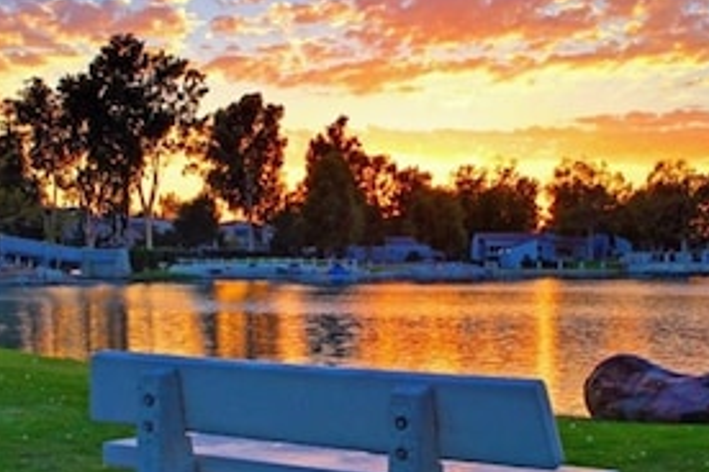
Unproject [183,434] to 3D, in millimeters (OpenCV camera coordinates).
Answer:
(-654, 763, 4508)

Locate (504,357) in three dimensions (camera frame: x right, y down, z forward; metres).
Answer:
(2.73, 2.21, 21.12)

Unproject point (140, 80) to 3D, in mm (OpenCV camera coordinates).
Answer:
(-14681, -10664, 80278)

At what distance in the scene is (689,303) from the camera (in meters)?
40.8

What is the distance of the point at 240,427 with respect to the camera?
172 inches

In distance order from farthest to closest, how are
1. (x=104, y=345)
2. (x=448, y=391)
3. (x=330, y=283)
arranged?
(x=330, y=283), (x=104, y=345), (x=448, y=391)

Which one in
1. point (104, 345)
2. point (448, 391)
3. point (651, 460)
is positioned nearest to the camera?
point (448, 391)

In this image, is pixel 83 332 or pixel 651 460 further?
pixel 83 332

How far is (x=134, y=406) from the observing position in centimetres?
460

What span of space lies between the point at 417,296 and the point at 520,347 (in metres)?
28.5

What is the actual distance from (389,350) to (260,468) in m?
19.0

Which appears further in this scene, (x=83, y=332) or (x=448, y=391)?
(x=83, y=332)

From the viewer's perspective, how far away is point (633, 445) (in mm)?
7964

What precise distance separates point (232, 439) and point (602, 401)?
303 inches

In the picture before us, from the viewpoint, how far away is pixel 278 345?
25.2 metres

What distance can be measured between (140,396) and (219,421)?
13.2 inches

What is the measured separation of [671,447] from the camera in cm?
779

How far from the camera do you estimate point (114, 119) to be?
8006 centimetres

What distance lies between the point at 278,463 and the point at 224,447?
40 cm

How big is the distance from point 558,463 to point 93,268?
7633 cm

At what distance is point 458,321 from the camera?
107 ft

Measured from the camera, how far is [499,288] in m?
63.8

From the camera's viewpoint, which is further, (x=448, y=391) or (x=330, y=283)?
(x=330, y=283)
